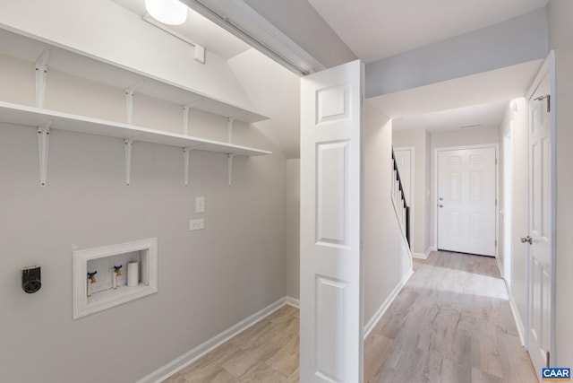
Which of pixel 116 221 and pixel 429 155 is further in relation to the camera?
pixel 429 155

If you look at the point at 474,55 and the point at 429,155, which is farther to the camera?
the point at 429,155

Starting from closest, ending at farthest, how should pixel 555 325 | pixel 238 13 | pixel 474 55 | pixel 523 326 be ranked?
1. pixel 238 13
2. pixel 555 325
3. pixel 474 55
4. pixel 523 326

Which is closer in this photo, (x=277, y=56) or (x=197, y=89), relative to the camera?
(x=277, y=56)

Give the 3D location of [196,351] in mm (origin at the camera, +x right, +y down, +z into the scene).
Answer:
(-722, 1278, 1997)

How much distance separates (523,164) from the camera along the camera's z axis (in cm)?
219

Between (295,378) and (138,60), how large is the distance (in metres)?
2.41

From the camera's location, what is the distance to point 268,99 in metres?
2.20

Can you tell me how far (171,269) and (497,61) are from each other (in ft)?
8.84

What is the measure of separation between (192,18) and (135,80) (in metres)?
0.56

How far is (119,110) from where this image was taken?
157cm

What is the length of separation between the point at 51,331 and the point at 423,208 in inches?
208

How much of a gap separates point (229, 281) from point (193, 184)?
0.96m

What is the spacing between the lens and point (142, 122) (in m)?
1.68

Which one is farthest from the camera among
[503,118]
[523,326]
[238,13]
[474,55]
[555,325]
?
[503,118]

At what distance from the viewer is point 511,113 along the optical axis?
2.79 metres

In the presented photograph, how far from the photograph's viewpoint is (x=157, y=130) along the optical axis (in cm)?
163

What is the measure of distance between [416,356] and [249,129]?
95.7 inches

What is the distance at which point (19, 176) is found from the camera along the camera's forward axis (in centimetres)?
124

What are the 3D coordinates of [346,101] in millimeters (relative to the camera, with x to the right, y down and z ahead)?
(346, -520, 1447)

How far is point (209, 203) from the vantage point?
2.12m

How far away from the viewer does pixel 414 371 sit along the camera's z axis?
1.86 m

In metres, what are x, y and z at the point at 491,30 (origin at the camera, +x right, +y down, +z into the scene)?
(1.39, -1.08, 1.68)
